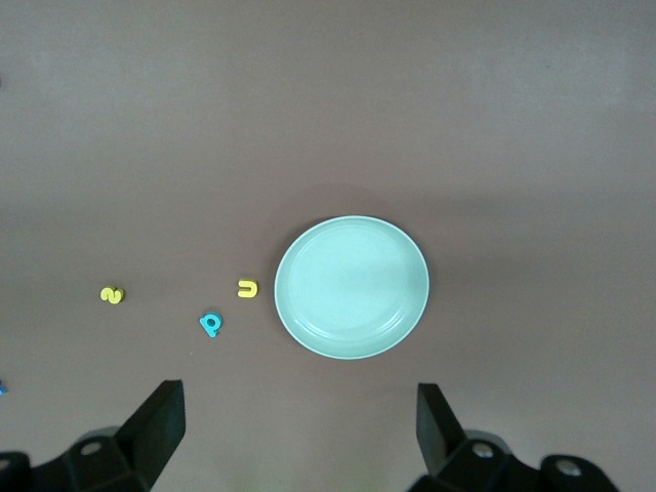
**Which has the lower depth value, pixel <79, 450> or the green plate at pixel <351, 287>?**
pixel <79, 450>

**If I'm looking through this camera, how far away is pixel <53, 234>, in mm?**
486 millimetres

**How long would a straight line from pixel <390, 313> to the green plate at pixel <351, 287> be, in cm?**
6.6 centimetres

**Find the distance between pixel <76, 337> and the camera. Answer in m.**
0.527 metres

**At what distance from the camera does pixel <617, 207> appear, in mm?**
519 millimetres

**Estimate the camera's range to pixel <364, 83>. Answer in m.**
0.459 metres

